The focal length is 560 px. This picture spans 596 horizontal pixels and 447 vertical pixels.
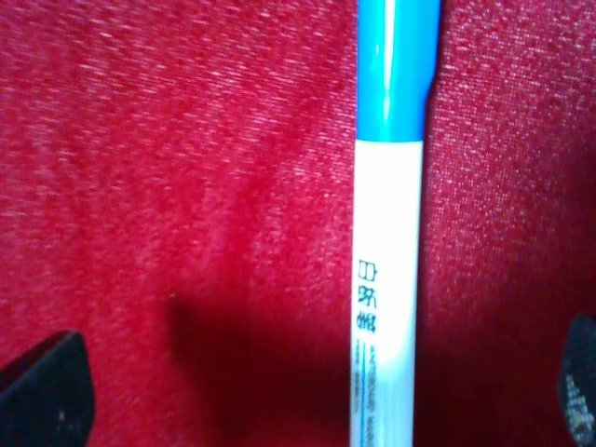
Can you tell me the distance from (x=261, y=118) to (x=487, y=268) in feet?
0.234

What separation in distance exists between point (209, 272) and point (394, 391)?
0.057 meters

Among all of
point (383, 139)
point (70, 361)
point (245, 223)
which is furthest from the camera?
point (245, 223)

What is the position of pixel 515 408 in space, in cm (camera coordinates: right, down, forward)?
(6.1, 5.2, 16.0)

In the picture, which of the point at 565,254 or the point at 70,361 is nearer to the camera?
the point at 70,361

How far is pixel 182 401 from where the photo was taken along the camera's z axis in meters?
0.163

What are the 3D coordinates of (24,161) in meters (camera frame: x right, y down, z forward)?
(-0.071, -0.016, 0.150)

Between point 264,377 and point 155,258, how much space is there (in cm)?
4.5

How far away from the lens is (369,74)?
12.6 centimetres

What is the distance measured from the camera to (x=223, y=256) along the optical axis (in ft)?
0.497

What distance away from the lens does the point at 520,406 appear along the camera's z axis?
6.27 inches

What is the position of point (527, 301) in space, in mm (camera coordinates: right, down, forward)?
(61, 21, 152)

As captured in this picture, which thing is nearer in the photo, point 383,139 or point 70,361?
point 70,361

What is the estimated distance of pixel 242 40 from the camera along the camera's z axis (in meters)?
0.138

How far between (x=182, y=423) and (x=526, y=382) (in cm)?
9.8

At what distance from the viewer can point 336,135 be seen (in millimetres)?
142

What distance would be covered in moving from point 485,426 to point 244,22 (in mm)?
127

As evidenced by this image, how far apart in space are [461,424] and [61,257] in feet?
0.395

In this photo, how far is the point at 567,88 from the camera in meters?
0.137

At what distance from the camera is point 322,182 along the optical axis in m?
0.145

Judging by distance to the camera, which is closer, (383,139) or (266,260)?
(383,139)

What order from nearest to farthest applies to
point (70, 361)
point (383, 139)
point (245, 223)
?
1. point (70, 361)
2. point (383, 139)
3. point (245, 223)

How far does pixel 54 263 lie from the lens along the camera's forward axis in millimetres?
156
